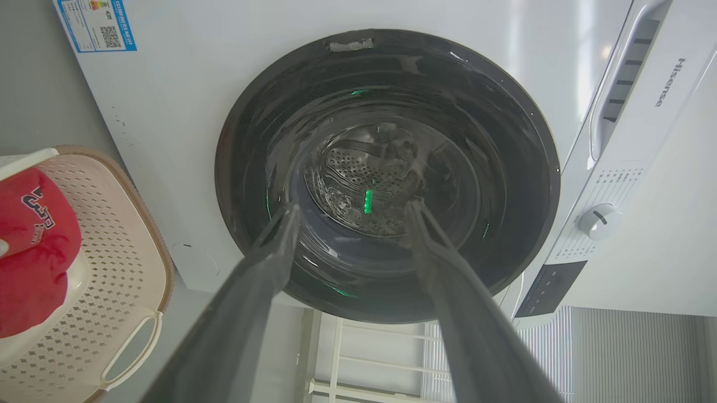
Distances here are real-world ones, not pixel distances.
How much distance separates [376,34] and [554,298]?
0.607 m

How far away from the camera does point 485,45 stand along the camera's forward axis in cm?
30.7

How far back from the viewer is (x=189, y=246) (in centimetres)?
56.1

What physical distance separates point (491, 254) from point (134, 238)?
1.796ft

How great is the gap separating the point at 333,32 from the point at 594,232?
0.485 meters

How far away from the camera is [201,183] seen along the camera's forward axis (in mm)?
474

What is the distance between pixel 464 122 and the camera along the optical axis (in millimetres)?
329

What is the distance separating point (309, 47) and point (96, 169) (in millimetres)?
306

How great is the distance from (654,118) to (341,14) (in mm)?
417

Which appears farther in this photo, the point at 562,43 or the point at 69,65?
the point at 69,65

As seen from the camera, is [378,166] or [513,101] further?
[378,166]

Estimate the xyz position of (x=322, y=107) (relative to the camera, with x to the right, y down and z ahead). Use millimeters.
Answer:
(-45, -109, 346)

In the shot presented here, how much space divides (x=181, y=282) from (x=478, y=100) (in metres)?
0.723

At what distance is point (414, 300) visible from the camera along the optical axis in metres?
0.490

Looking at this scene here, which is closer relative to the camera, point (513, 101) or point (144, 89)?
point (513, 101)

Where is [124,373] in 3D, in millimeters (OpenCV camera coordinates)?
(-328, 252, 362)

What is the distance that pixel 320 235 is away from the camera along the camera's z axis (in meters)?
0.516

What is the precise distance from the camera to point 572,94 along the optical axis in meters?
0.326

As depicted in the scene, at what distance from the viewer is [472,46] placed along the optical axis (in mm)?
309

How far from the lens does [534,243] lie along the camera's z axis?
0.401 meters

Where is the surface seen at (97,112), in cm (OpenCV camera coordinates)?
(-44.0, -13.8, 44.1)
